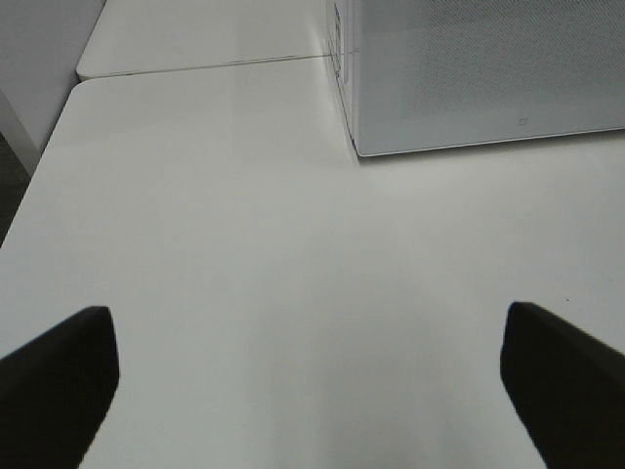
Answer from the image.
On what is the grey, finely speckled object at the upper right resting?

The grey object is resting on a white table-like surface.

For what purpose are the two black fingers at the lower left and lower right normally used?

They are normally used for gripping and holding objects.

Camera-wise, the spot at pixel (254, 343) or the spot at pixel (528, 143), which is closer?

The spot at pixel (254, 343)

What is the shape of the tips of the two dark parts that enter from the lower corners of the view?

The tips are blunt with rounded corners.

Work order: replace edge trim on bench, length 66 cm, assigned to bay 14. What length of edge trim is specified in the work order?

66 cm

